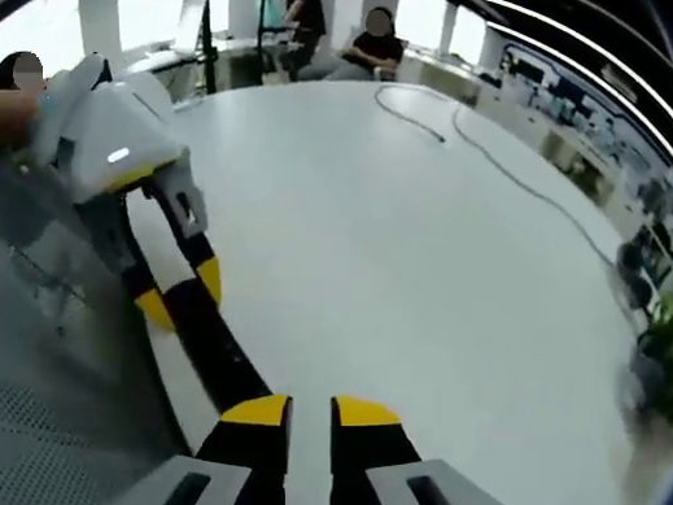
The depth at the spot at pixel (385, 118) is 23.4 inches.
The image puts the spot at pixel (330, 288) at a depth of 10.0 inches.
The estimated depth of the spot at pixel (261, 374) from the camera is 7.5 inches.
Looking at the spot at pixel (193, 47) and the spot at pixel (311, 149), the camera sits closer to the spot at pixel (311, 149).
The distance from the camera to the spot at pixel (372, 116) is 23.3 inches.
The image puts the spot at pixel (410, 139) at a depth of 20.8 inches.
The vector from the spot at pixel (372, 116) to the spot at pixel (410, 139) has a length of 5.0 inches.
